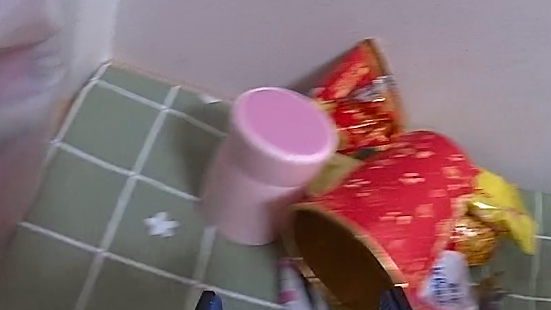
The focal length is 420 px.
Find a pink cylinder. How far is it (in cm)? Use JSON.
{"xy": [266, 166], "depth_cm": 18.3}
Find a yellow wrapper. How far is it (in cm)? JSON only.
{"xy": [503, 207], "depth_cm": 26.5}
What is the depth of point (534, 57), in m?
0.240
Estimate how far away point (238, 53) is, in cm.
26.0
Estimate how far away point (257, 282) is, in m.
0.203
